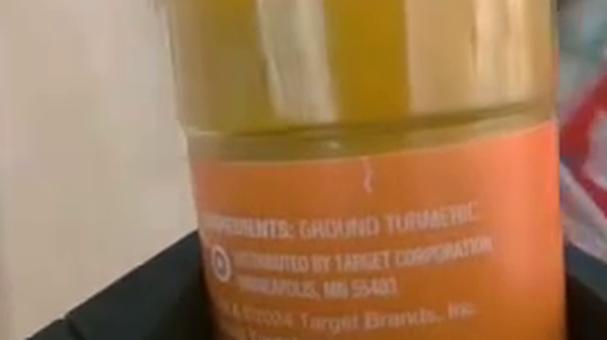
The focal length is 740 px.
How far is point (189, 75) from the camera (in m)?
0.083
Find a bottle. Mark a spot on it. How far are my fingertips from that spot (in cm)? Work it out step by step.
Where the fingertips would meet: at (390, 258), depth ≈ 10.9 cm
Bottle: at (356, 1), depth ≈ 7.1 cm
Forward = object depth - fingertip depth = 7.1 - 10.9 = -3.8 cm
Right of the fingertips ≈ -0.7 cm
Down from the fingertips ≈ -3.1 cm
Straight-line distance = √(forward² + right² + down²) = √((-3.8)² + (-0.7)² + (-3.1)²) = 5.0 cm
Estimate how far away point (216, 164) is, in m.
0.081
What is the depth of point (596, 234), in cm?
21.2
